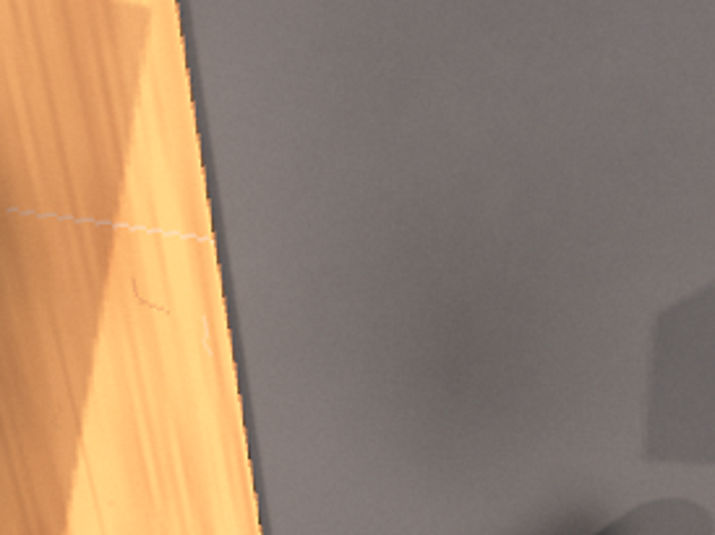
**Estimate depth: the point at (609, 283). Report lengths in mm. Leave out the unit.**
128

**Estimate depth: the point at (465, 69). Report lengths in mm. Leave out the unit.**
120

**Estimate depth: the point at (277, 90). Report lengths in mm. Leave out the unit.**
122

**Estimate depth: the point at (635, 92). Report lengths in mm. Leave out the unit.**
120

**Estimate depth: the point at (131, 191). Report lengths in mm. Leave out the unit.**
126

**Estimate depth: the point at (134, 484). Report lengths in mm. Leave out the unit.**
139

